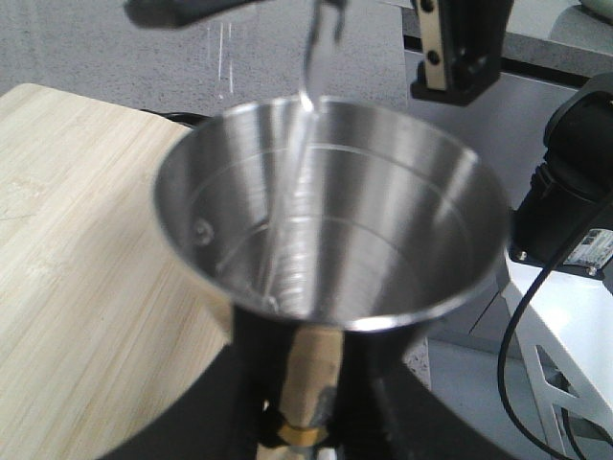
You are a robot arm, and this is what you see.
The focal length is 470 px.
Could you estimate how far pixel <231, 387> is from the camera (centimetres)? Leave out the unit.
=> 7.8
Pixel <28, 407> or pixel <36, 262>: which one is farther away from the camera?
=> pixel <36, 262>
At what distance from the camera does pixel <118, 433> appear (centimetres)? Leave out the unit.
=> 18.6
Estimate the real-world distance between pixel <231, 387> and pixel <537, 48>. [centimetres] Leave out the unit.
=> 85.0
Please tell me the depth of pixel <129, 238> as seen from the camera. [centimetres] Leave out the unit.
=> 25.6
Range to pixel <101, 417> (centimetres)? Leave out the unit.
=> 19.0
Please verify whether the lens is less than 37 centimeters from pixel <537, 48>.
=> No
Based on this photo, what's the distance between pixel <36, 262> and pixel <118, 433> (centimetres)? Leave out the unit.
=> 9.7
